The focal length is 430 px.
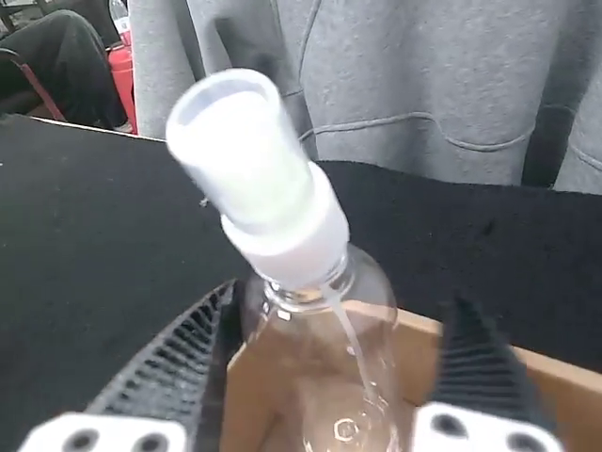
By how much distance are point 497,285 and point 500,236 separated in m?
0.031

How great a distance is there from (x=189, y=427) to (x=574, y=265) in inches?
7.66

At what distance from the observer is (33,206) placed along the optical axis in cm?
33.5

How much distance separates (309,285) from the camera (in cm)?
9.8

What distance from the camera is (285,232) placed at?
0.087m

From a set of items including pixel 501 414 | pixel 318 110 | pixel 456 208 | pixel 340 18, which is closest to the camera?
pixel 501 414

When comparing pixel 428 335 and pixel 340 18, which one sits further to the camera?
pixel 340 18

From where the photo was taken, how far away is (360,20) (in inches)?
12.75

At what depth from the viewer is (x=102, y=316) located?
0.800 ft

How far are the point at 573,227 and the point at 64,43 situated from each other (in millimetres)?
1238

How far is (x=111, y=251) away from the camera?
28.2cm

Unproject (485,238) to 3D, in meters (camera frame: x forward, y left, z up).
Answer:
(0.220, -0.098, -0.009)

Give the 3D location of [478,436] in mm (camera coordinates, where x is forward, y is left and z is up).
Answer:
(73, -31, -37)

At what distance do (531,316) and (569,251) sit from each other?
0.043m

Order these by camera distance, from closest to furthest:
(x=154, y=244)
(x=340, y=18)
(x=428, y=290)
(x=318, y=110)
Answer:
(x=428, y=290)
(x=154, y=244)
(x=340, y=18)
(x=318, y=110)

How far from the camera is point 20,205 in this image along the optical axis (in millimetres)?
340

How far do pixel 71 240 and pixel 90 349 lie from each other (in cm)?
10.0

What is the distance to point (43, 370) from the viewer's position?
0.226 meters

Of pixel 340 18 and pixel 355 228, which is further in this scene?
pixel 340 18

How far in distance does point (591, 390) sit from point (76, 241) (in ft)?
0.968

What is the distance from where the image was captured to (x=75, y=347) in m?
0.232

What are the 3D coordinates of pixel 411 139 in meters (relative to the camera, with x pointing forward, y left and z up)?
(0.370, -0.100, 0.070)

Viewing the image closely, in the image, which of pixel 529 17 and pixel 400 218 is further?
pixel 529 17
